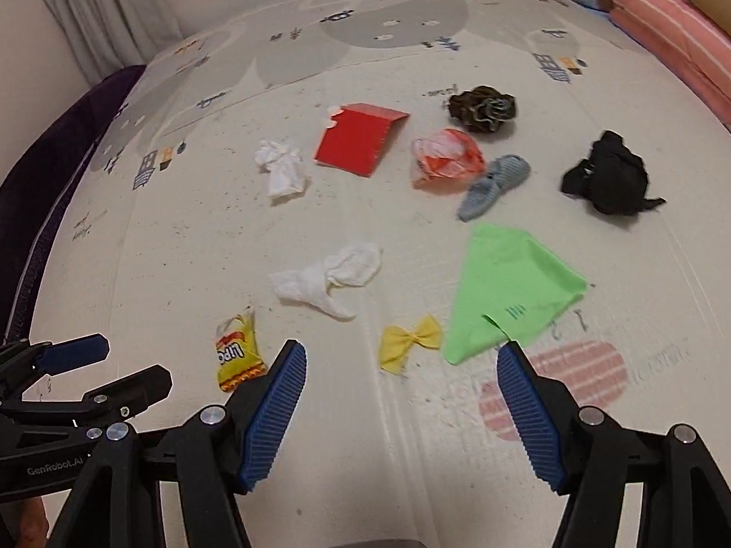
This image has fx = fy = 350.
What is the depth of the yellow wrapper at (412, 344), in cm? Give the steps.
Physical size ~ 6.7 cm
Opposite edges: (377, 354), (442, 336)
Size in pixels = sqrt((442 - 377)**2 + (354 - 336)**2) = 67 px
Depth = focal length * physical size / size in pixels = 350 * 6.7 / 67 = 35.0 cm
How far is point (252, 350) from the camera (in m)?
0.340
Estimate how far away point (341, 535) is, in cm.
25.0
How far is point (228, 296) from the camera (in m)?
0.394
